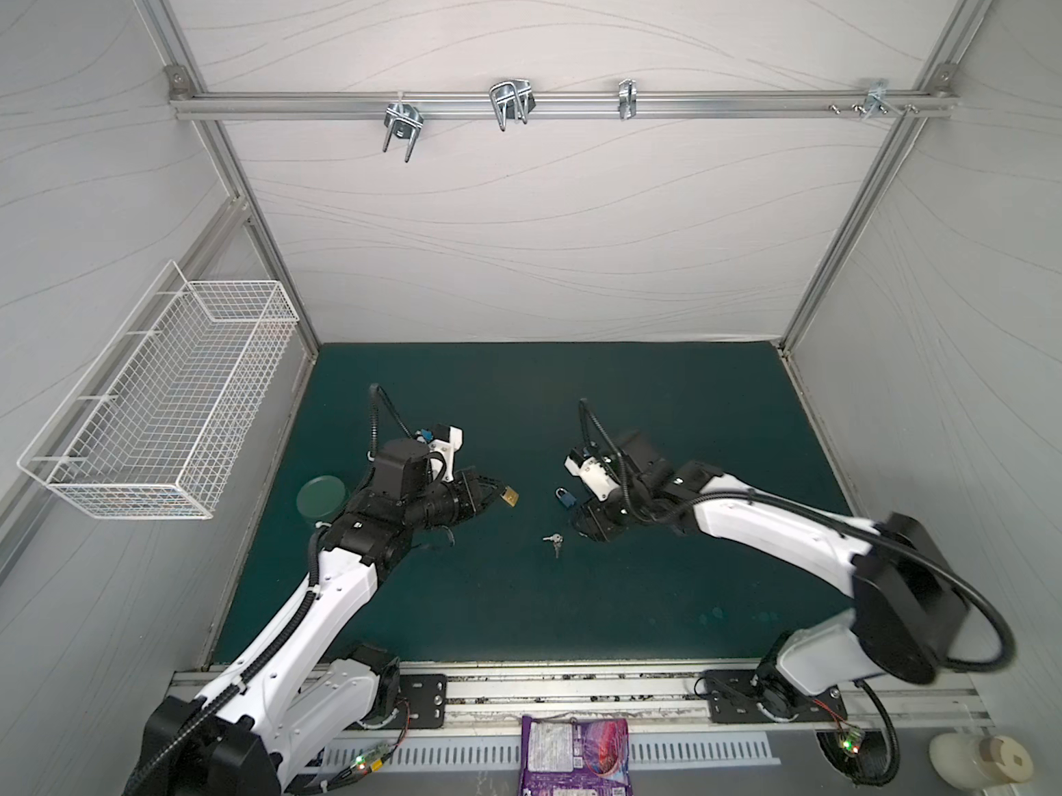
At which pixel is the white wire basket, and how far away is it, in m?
(159, 425), 0.698 m
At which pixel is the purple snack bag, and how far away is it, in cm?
(560, 759), 68.8 cm
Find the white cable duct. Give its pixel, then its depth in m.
(340, 758), 0.709 m
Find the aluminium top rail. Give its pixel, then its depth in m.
(188, 106), 0.789 m
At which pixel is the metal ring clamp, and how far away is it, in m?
(627, 106), 0.797 m
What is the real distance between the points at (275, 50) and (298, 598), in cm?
82.0
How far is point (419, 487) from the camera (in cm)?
63.7
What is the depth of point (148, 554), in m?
0.72
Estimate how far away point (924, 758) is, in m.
0.71
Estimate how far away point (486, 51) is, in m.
0.78
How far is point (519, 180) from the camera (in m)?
0.94
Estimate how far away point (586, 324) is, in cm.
124.7
